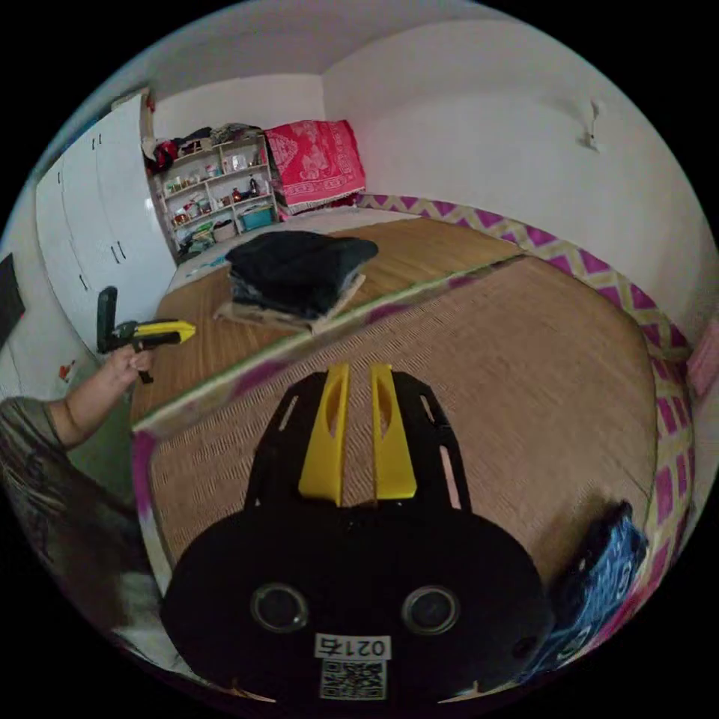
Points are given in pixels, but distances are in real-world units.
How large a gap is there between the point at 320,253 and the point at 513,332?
0.613m

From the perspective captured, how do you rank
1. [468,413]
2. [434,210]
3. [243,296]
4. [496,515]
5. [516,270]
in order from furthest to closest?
[434,210] → [516,270] → [243,296] → [468,413] → [496,515]

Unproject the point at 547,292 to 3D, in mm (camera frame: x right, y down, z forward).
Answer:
(882, -348, 745)

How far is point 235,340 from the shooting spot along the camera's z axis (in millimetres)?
587

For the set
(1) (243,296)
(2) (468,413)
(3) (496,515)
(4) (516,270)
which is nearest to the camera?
(3) (496,515)

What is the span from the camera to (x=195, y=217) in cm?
172.7

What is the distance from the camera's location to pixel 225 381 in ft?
1.611

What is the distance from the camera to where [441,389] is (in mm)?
451

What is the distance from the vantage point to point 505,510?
0.275 metres

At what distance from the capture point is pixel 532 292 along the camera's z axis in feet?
2.419

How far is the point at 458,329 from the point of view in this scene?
583 mm

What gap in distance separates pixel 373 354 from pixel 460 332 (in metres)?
0.270

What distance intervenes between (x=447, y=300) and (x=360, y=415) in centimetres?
51.2

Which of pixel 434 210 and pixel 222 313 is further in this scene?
pixel 434 210

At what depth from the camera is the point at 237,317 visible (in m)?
0.632

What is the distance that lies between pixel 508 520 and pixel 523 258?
1.458 meters

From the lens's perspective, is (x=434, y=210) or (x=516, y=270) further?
(x=434, y=210)

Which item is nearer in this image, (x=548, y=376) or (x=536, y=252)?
(x=548, y=376)

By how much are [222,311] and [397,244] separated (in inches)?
37.96

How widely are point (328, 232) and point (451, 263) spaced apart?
1066mm

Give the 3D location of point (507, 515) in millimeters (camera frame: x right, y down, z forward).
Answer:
(259, 267, 268)

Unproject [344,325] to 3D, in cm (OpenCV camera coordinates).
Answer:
(-5.4, -11.8, 61.2)

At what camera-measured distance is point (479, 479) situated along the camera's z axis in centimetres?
31.9
